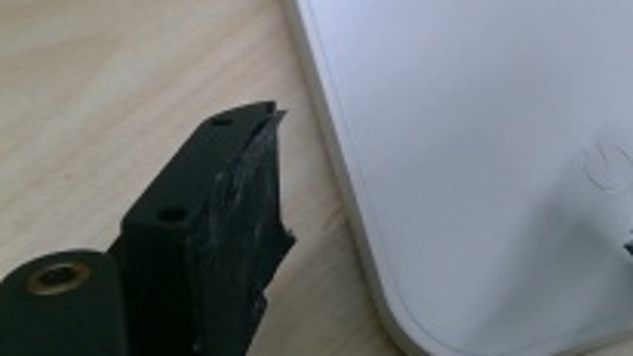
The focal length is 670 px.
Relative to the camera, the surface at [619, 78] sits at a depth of 120 millimetres.
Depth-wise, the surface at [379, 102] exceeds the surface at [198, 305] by 51 millimetres.
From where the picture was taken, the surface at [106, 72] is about 136 millimetres away.
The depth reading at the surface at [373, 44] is 125 millimetres.
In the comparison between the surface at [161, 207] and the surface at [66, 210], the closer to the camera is the surface at [161, 207].
